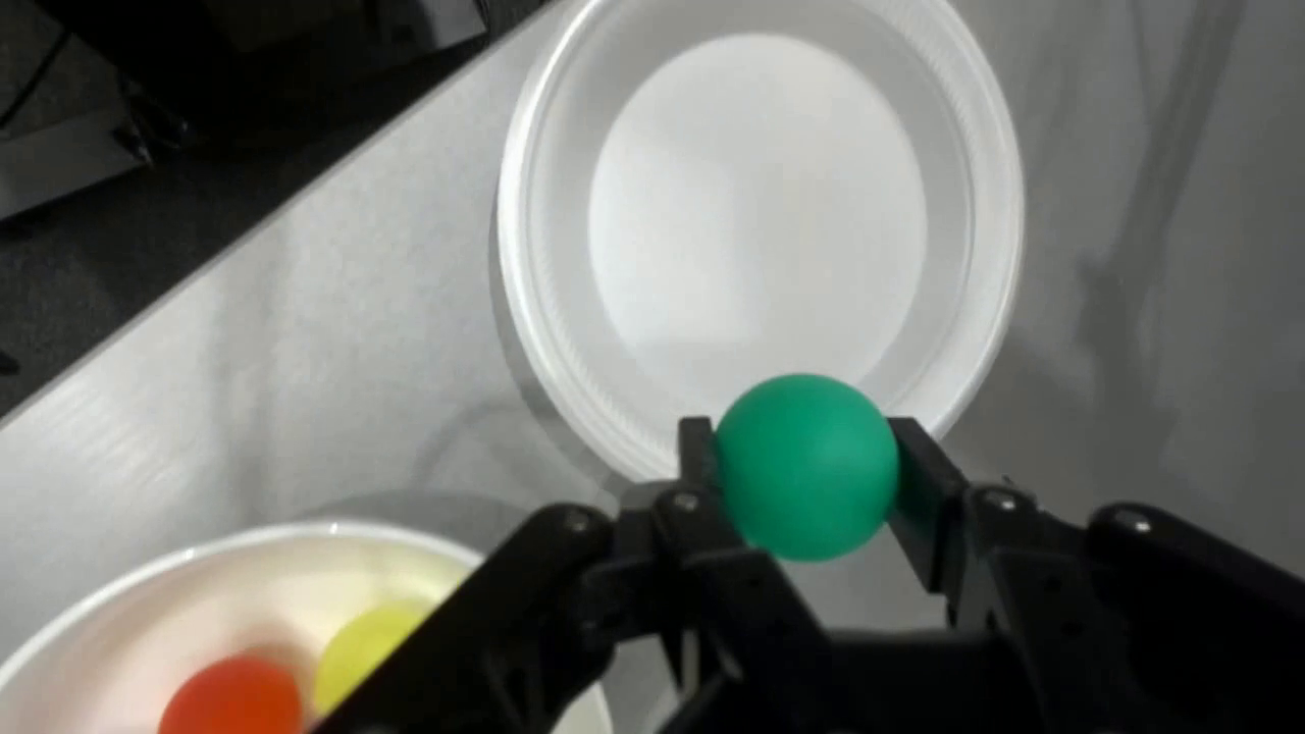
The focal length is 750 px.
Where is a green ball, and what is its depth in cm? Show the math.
Position in the image: (803, 434)
Opposite edges: (801, 374), (816, 560)
Span in pixels = sqrt((816 - 801)^2 + (560 - 374)^2) = 187 px
Actual span: about 3.7 cm
Depth = focal length * actual span / span in pixels = 750 * 3.7 / 187 = 14.8 cm
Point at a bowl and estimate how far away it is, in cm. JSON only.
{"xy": [260, 592], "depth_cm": 24.6}
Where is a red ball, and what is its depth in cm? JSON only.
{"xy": [238, 699], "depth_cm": 23.4}
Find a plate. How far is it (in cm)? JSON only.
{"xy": [763, 181], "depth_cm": 30.8}
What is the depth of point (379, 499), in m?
0.275
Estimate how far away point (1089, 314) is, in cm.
37.4
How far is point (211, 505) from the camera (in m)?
0.257
